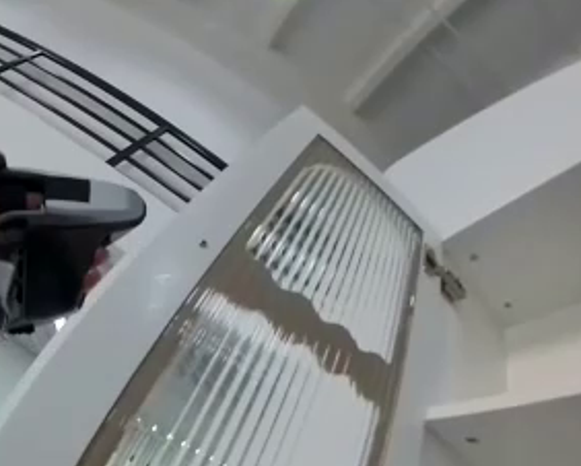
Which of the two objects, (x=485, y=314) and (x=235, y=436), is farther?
(x=485, y=314)

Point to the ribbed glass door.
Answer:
[272,337]

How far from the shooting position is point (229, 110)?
3155mm

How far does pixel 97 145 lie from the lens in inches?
84.91

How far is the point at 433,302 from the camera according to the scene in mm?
380

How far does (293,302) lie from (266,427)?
0.107 m

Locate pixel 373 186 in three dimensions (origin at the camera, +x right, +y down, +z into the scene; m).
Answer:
(0.115, -0.067, 0.448)

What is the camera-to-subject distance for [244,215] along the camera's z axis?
0.278 meters

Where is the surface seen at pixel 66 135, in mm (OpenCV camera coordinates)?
(-1578, -817, 2061)

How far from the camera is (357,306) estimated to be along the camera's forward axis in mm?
297

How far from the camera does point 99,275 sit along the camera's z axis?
0.221 metres

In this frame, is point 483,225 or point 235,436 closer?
point 235,436

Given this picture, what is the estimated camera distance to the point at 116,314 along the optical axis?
17.3cm

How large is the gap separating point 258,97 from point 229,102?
394 mm

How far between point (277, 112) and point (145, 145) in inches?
63.05

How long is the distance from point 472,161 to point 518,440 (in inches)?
47.39

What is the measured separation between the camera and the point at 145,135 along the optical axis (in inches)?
95.86

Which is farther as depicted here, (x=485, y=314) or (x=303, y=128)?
(x=485, y=314)
